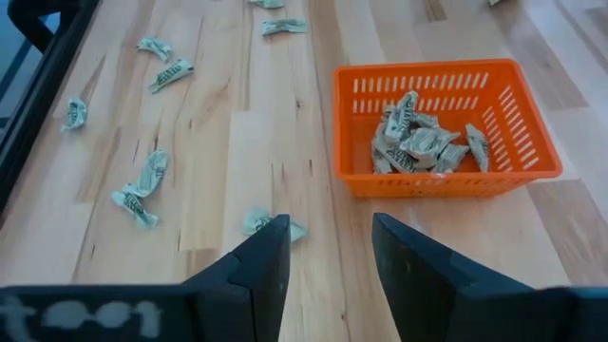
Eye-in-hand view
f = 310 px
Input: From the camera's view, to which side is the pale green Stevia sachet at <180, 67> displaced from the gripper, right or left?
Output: Left.
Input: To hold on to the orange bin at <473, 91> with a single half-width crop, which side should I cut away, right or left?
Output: Left.
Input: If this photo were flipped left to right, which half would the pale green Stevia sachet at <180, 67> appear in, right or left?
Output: Right.
